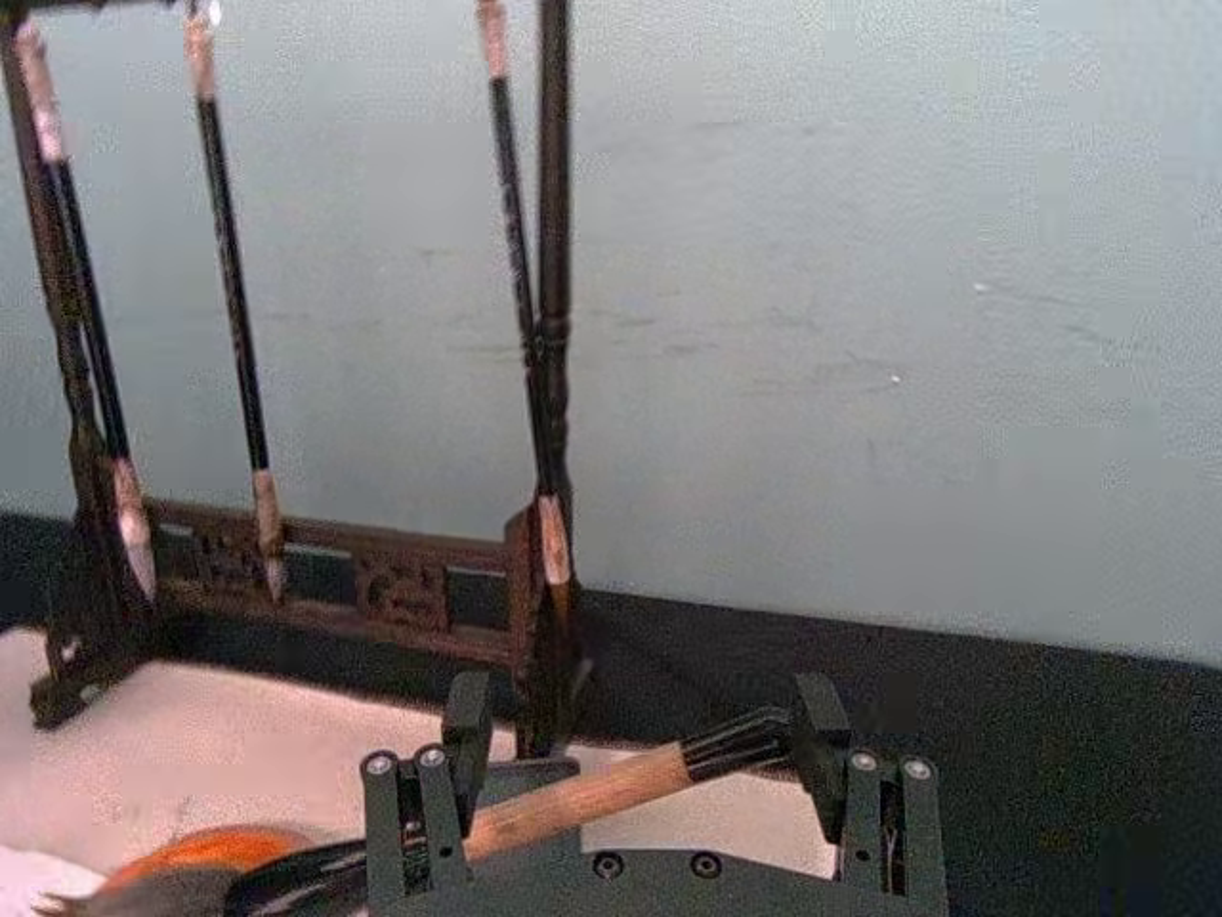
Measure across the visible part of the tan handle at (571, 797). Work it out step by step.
Actual span ~ 1.4 cm
Edges: (565, 779), (581, 824)
Span in pixels = sqrt((581 - 565)**2 + (824 - 779)**2) = 48 px
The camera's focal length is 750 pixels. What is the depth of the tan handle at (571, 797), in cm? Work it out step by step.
Depth = focal length * actual span / span in pixels = 750 * 1.4 / 48 = 21.9 cm
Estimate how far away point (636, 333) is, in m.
0.45
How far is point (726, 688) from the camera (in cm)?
40.5
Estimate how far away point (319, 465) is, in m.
0.54
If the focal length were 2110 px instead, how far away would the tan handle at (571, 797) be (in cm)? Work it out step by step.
Depth = focal length * actual span / span in pixels = 2110 * 1.4 / 48 = 61.5 cm
